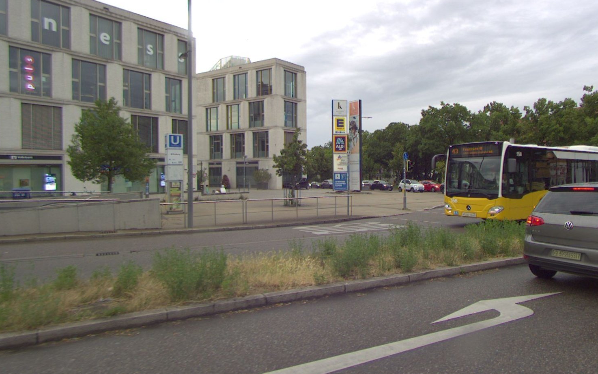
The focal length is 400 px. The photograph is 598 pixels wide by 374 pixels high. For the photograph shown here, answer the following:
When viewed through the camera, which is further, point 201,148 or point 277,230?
point 201,148

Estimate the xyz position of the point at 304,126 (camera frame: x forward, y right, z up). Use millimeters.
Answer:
(56401, 755, 8217)

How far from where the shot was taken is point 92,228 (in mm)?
12911

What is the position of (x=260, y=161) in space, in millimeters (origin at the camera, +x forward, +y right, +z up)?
(53353, -5112, 3220)

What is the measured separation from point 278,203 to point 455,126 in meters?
46.5

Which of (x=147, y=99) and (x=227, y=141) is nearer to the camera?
(x=147, y=99)

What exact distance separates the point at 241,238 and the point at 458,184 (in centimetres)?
878

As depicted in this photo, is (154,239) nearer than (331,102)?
Yes

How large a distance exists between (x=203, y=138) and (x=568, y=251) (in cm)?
5764

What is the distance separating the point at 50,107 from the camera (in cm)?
3262

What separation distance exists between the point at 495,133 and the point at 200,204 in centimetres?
5784

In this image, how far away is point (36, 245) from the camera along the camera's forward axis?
10.3 meters

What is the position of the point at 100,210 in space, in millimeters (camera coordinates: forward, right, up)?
(13104, -6327, -705)

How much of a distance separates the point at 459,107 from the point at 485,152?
174ft

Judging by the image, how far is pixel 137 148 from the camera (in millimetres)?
27446

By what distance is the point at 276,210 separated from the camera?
1946cm

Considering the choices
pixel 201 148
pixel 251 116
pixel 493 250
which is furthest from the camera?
pixel 201 148

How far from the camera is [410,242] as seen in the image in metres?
8.21

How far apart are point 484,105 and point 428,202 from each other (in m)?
57.3

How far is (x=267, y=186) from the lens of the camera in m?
50.1

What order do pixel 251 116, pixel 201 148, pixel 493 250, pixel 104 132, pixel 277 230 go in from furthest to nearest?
pixel 201 148, pixel 251 116, pixel 104 132, pixel 277 230, pixel 493 250

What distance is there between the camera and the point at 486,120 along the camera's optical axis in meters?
63.1

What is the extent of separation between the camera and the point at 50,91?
32.4 m
